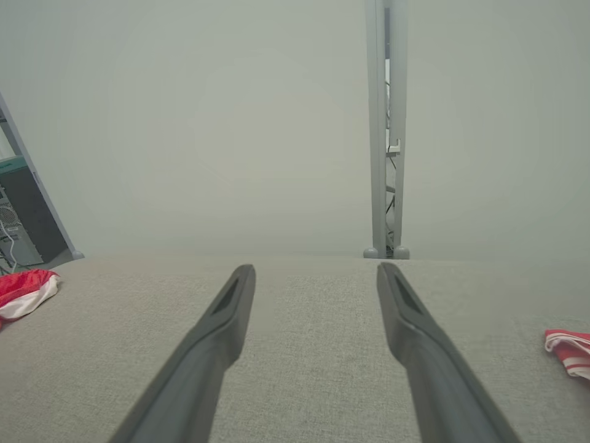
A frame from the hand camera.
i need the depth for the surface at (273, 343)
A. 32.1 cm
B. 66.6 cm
A.

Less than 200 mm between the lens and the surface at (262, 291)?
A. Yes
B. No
B.

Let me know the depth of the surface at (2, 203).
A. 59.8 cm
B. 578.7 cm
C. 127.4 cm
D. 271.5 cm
C.

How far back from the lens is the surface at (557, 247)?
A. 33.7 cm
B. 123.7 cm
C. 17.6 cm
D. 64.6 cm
D.

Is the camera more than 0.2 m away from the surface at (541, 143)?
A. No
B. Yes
B.

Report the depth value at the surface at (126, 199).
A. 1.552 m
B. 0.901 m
B.

